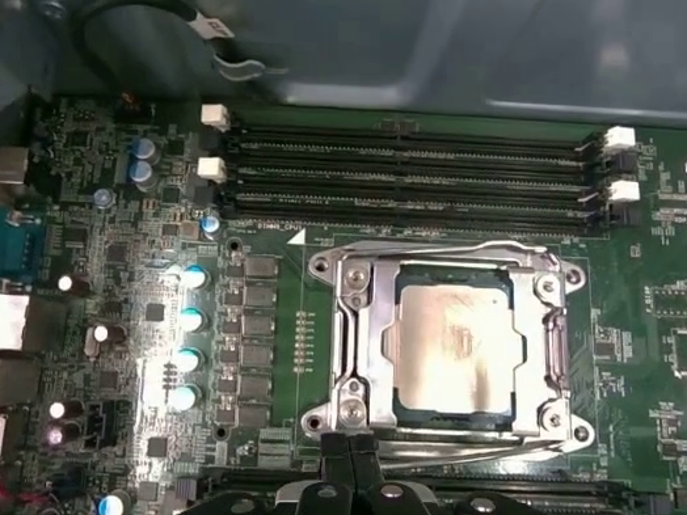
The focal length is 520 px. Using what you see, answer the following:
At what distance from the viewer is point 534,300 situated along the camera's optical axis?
189mm

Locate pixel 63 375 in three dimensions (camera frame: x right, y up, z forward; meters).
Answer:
(-0.098, -0.041, 0.176)

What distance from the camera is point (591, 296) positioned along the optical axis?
0.198m

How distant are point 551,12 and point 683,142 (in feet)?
0.335

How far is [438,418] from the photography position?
0.182 metres

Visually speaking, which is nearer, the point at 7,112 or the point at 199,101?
the point at 7,112

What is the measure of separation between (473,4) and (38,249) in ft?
0.544

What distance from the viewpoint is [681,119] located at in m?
0.211

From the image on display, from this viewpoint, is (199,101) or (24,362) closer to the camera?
(24,362)

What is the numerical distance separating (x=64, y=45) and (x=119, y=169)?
0.047 meters

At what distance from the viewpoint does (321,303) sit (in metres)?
0.188

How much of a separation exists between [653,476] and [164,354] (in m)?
0.178

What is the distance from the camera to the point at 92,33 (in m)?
0.157

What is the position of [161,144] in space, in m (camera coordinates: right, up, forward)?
(-0.069, 0.043, 0.195)

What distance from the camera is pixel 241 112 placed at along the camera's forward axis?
197 mm

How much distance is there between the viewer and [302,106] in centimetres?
20.3

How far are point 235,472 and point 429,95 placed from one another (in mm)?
152

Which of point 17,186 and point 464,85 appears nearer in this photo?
point 17,186

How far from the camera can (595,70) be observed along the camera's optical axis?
0.180 meters

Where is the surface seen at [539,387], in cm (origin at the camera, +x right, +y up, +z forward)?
(6.8, -4.5, 18.3)

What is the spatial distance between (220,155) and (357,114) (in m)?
0.057
